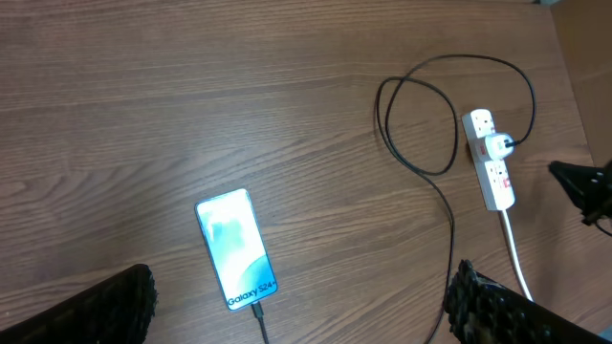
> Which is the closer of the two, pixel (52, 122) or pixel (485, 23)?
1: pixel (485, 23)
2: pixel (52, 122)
2
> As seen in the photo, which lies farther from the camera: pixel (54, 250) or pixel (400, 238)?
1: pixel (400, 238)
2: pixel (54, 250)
1
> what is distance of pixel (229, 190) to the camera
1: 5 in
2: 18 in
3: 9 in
2
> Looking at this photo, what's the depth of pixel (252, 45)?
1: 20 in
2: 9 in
1
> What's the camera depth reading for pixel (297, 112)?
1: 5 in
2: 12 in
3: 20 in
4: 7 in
3
